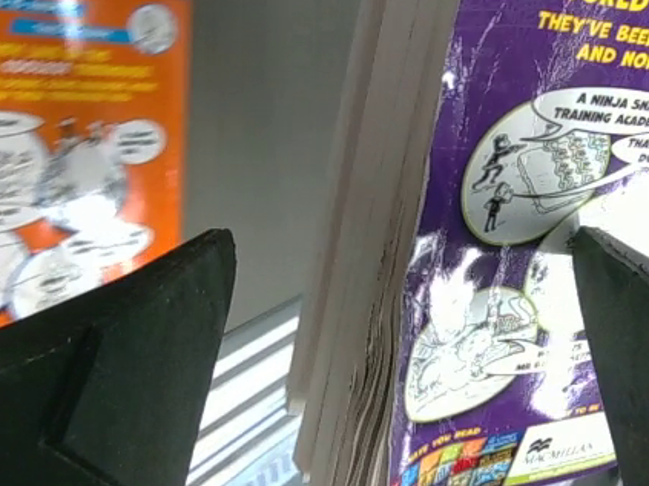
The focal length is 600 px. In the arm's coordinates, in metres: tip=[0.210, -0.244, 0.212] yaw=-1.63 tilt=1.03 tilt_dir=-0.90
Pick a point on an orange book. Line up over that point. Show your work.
Orange book: at (22, 149)
Spot straight below the gripper: (82, 143)
Error right in the picture ≈ -0.024 m
Error up in the picture ≈ 0.002 m
Picture right, in the arm's axes = (cos(yaw), sin(yaw)) = (cos(-1.63), sin(-1.63)) = (-0.059, -0.998)
Picture up, in the arm's axes = (-sin(yaw), cos(yaw)) = (0.998, -0.059)
Move = error right × picture right + error up × picture up = -0.024 × (-0.059, -0.998) + 0.002 × (0.998, -0.059) = (0.003, 0.024) m
New position = tip + move = (0.210, -0.244) + (0.003, 0.024) = (0.213, -0.220) m
Length of the move = √(0.003² + 0.024²) = 0.024 m
Already lined up (within 0.02 m)? 0.024 ≥ 0.02, so no
